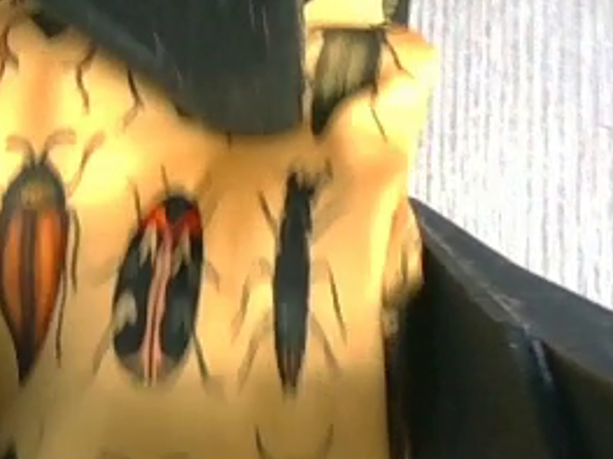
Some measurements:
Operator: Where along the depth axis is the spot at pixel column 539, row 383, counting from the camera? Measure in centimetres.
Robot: It's roughly 8.5 cm from the lens.
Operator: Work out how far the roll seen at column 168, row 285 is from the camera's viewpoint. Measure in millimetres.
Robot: The camera is 114 mm from the roll seen at column 168, row 285.
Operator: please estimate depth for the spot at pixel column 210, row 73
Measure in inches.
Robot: Roughly 4.3 in.
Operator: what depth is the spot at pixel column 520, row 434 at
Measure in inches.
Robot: Its depth is about 3.6 in.
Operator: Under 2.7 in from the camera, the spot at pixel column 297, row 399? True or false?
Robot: False
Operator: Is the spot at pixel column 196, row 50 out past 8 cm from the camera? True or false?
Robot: True
